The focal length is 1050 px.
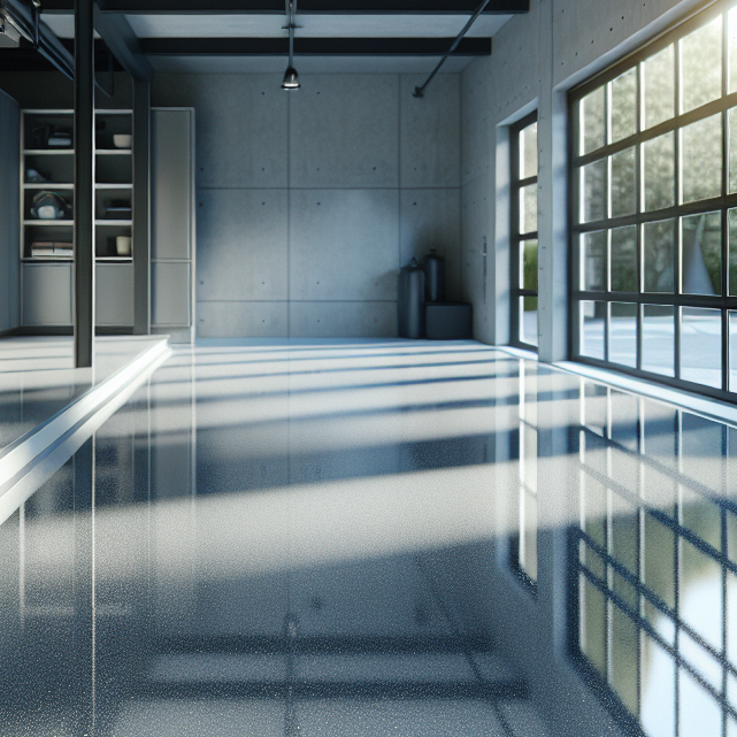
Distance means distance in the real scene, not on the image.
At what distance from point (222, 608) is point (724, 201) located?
17.0 feet

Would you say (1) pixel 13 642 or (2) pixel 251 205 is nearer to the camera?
(1) pixel 13 642

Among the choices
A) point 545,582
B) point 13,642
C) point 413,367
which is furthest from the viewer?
point 413,367

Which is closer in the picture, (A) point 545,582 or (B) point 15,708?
(B) point 15,708

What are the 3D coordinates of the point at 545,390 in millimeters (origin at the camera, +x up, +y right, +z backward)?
(-162, 1300, -7869)

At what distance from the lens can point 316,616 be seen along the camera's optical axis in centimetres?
251

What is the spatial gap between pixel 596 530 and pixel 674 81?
5182 millimetres

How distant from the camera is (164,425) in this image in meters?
5.93

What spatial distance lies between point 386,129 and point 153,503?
11.5 meters

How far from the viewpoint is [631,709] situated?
6.52 feet

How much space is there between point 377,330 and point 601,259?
5865 millimetres

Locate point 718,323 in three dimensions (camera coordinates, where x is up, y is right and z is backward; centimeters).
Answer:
(29, 227, -704)

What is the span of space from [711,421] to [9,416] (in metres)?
3.93

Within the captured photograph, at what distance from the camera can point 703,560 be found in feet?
10.0

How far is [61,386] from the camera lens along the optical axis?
6.92 metres

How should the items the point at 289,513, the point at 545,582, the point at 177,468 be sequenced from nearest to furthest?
the point at 545,582 < the point at 289,513 < the point at 177,468

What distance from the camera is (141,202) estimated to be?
12496 millimetres

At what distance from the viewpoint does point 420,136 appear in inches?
576

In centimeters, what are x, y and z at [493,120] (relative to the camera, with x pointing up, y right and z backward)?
(294, 147, -1258)

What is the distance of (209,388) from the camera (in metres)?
8.11

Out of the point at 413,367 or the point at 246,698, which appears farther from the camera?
the point at 413,367

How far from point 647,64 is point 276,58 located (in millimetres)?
6207

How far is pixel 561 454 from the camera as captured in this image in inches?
195
